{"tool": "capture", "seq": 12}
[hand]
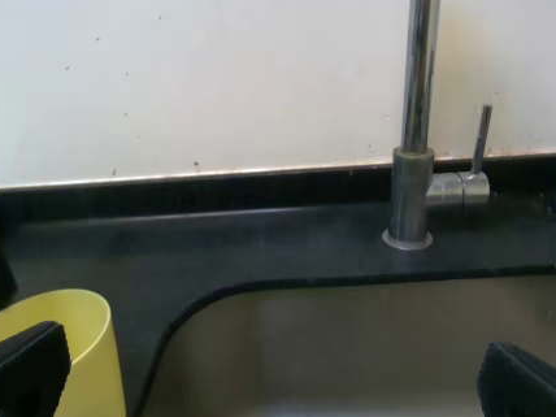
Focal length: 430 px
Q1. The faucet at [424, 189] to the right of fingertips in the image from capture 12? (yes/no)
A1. yes

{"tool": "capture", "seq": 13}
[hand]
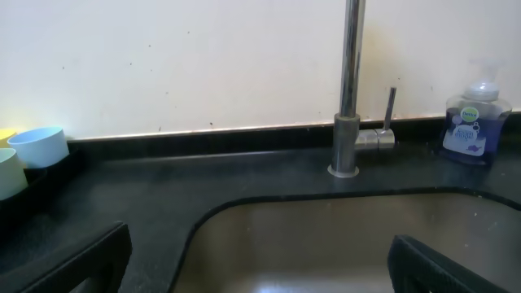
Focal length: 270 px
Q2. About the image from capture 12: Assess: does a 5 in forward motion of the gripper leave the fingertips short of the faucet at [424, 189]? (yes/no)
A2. yes

